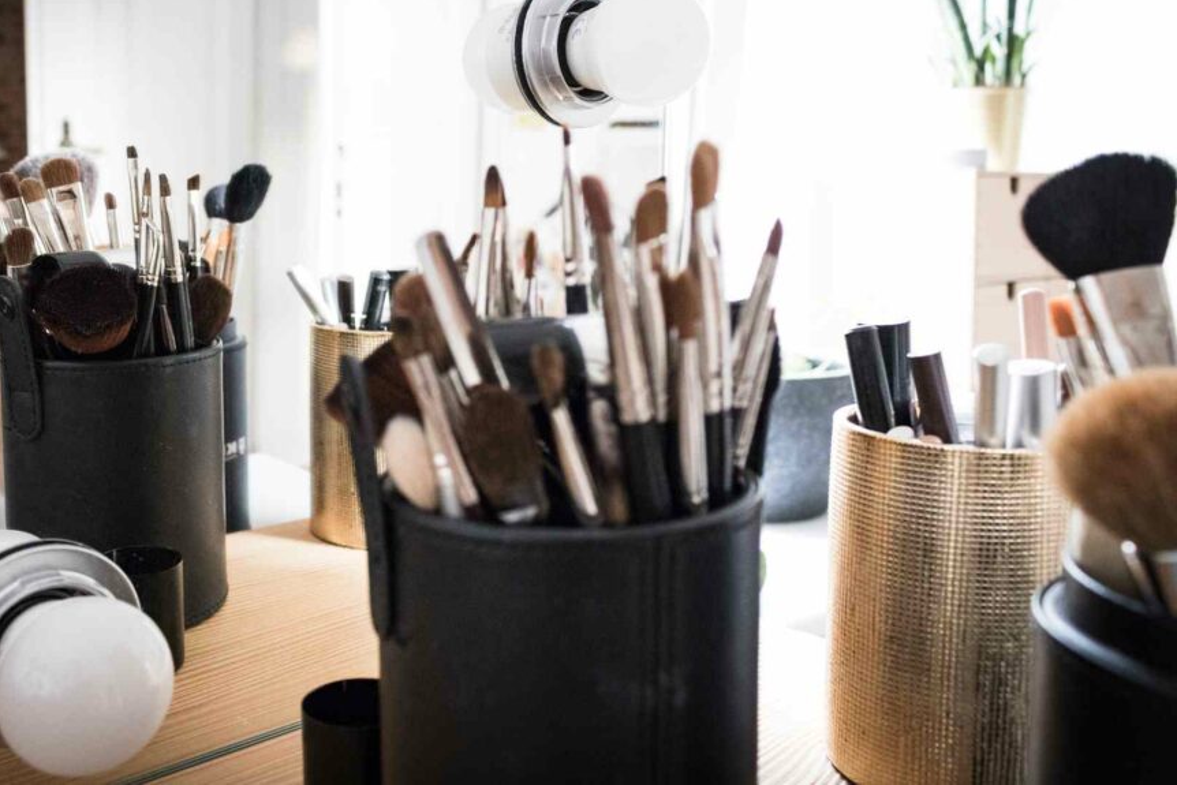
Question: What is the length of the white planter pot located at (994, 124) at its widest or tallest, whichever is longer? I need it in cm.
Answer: Maybe 12.8 cm.

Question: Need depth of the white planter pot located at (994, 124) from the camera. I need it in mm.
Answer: About 2561 mm from the camera.

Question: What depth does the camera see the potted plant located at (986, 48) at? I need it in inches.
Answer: Its depth is about 102.6 in.

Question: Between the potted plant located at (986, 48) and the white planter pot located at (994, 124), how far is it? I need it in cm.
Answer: That's roughly 12.7 cm.

